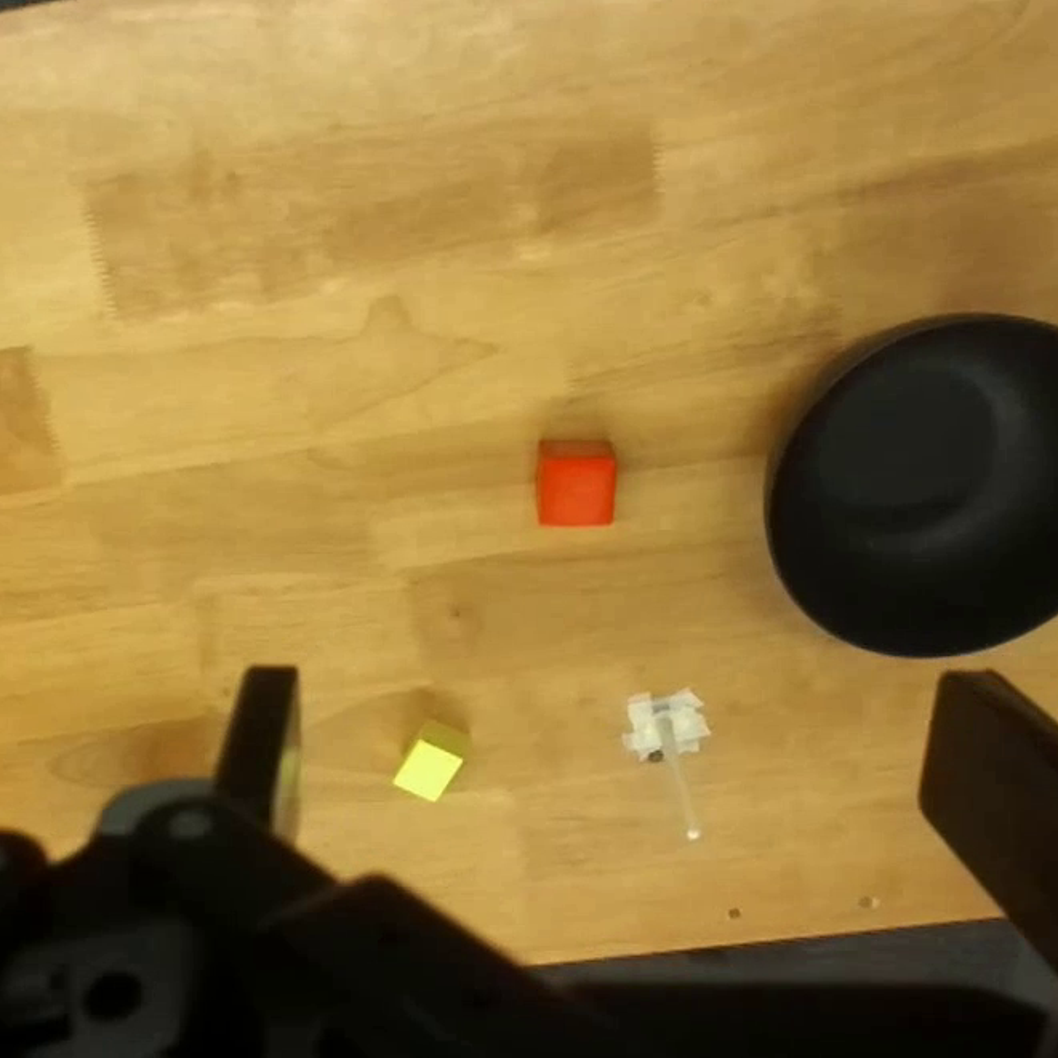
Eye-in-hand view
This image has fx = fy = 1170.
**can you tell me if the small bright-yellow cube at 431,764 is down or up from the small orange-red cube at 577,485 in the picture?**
down

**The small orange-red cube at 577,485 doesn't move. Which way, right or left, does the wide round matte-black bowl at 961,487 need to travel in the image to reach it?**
left

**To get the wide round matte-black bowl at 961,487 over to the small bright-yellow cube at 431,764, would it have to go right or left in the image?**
left

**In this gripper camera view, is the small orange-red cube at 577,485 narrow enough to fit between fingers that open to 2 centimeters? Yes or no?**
no

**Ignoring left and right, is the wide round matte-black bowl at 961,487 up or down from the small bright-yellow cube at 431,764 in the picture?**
up

